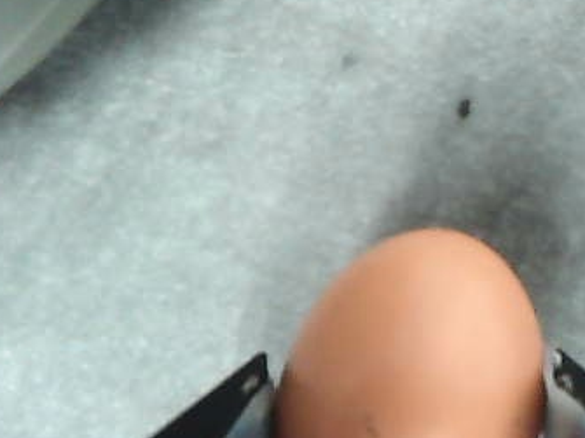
how far away is the point at (311,405) from the point at (67,180)
A) 11.5cm
B) 16.4cm
C) 8.1cm
D) 23.4cm
C)
Is it the case that the point at (227,362) is closer to the camera than the point at (311,405)?
A) No
B) Yes
A)
How much distance separates the camera from the point at (282,330)?
A) 10.2cm
B) 24.3cm
C) 15.8cm
D) 37.5cm
C)
Give me the range from the camera to the point at (344,257).
A) 56.3cm
B) 29.5cm
C) 15.4cm
C)
please estimate depth for the point at (360,161)
A) 8.0cm
B) 15.3cm
B)
need distance the point at (344,257) to the point at (226,245)
A) 1.2cm
B) 2.4cm
B)
At what distance from the camera does the point at (67,180) appear?
A) 16.8cm
B) 2.8cm
C) 5.1cm
D) 9.2cm
A)
